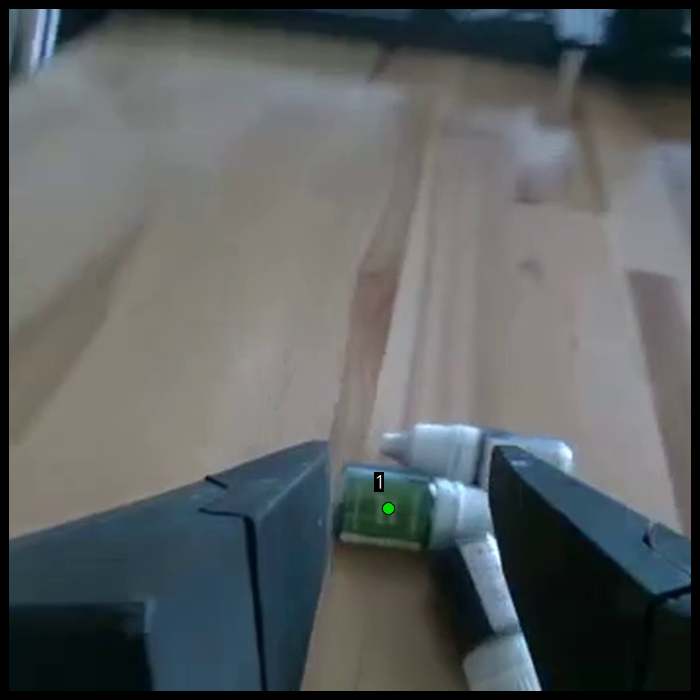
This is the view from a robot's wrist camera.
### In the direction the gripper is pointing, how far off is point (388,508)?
Along the tool axis, point (388,508) sits beyond the tool tip by 3.5 cm.

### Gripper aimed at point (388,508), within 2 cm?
nope

